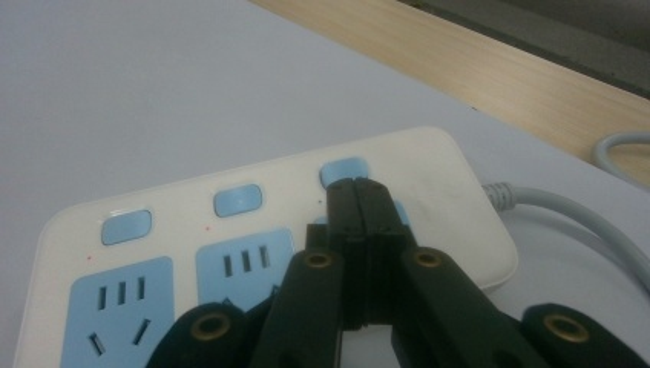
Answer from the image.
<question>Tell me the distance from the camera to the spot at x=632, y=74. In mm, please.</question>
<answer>~1252mm</answer>
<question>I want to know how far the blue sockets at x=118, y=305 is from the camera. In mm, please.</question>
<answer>~110mm</answer>
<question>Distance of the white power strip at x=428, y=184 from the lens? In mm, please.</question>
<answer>~131mm</answer>
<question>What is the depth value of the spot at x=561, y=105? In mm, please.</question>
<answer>~220mm</answer>
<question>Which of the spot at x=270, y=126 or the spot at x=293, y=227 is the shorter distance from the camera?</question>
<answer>the spot at x=293, y=227</answer>
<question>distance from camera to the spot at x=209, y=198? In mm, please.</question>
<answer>~130mm</answer>
